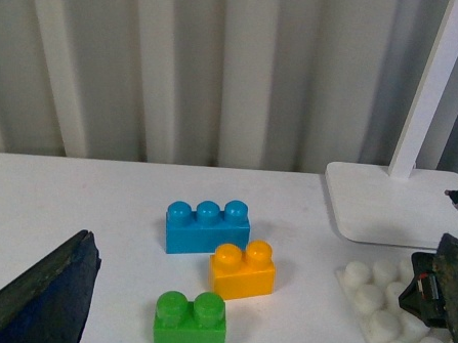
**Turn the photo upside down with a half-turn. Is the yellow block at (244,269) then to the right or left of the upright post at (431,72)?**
right

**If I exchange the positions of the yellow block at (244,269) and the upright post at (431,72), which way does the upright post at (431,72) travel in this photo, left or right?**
left

